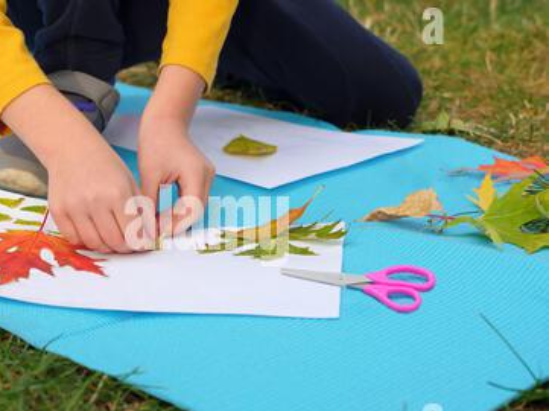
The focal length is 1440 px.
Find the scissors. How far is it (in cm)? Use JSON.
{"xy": [377, 283], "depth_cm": 93.5}
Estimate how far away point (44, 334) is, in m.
0.894
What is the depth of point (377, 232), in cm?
101.7
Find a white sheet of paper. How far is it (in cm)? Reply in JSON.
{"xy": [133, 274], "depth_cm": 94.7}
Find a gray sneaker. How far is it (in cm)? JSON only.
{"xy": [20, 157], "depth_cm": 108.7}
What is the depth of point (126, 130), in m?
1.272
